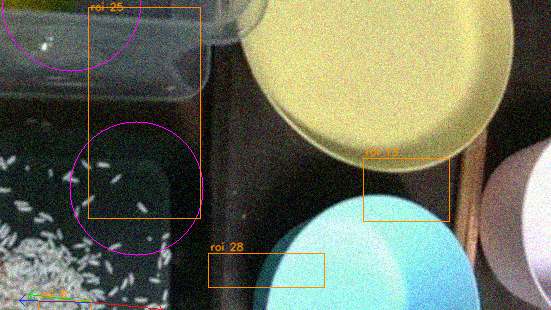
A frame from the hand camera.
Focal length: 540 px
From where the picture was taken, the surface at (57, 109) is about 10.1 in away.
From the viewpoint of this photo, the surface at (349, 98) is 12.9 in away.
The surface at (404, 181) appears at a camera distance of 13.4 in.
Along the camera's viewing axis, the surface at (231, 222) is 11.4 in out.
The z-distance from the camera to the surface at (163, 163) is 10.6 in.
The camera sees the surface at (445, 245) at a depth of 12.1 in.
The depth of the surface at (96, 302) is 10.1 in.
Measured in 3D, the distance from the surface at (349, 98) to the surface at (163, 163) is 4.8 in.
